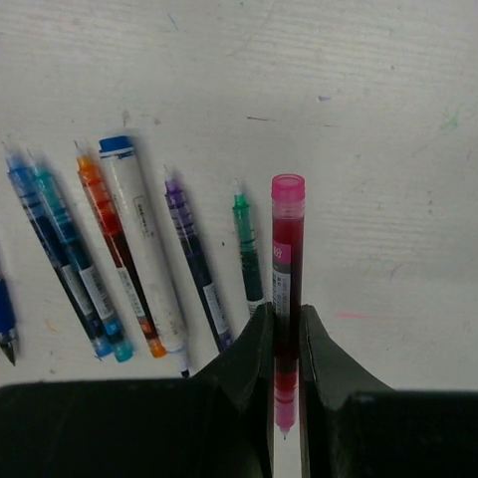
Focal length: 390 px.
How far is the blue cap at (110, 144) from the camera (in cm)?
17.1
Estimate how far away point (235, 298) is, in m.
0.22
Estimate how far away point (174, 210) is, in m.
0.19
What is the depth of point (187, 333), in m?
0.22
